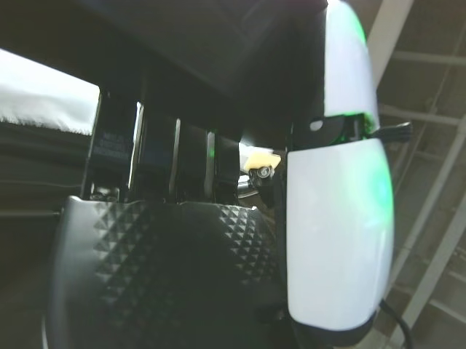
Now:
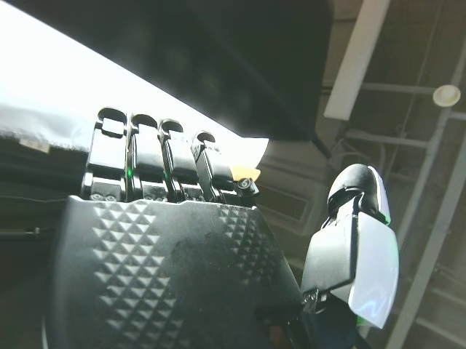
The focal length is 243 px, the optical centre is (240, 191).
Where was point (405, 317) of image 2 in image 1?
[418, 298]
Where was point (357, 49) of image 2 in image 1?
[389, 13]
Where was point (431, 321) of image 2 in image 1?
[445, 302]
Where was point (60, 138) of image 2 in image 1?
[79, 124]
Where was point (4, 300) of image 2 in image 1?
[36, 277]
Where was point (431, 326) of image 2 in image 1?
[444, 308]
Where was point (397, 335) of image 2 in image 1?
[409, 314]
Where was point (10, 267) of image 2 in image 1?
[40, 246]
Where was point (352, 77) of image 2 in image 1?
[382, 46]
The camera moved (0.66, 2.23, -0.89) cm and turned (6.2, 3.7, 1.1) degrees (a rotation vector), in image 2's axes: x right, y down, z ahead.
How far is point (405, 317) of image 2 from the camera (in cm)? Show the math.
Match in image 1: (418, 298)
Lens distortion: too large to triangulate
Estimated depth ≈ 187.4 cm
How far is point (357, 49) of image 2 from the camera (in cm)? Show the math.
Match in image 1: (389, 13)
Lens distortion: too large to triangulate
Estimated depth ≈ 180.7 cm
